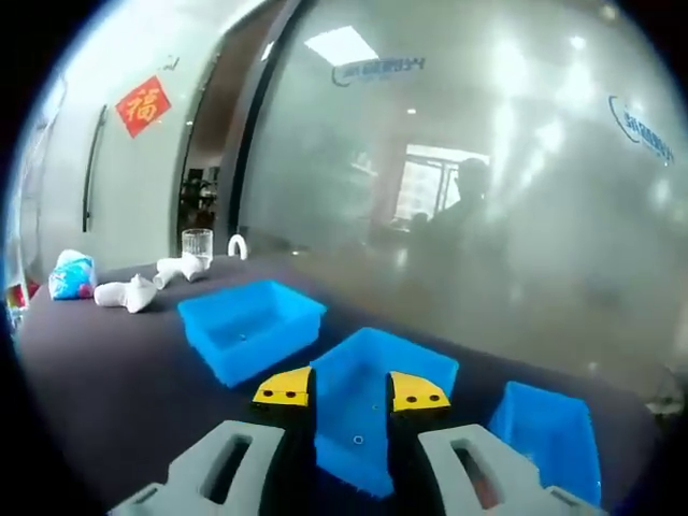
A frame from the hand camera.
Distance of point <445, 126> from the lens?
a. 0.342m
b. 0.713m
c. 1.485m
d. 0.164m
a
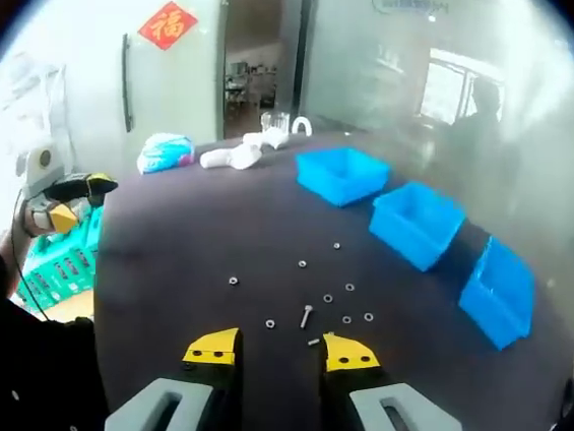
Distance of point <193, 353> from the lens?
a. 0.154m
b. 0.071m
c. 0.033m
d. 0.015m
b
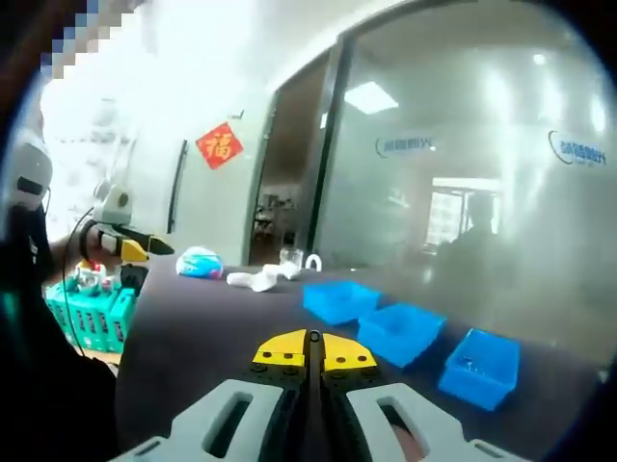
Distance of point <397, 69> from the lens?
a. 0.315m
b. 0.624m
b
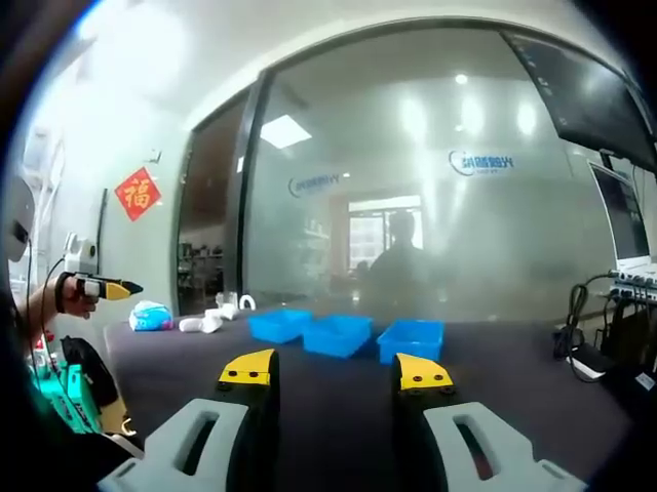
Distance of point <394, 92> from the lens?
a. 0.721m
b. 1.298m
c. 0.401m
a
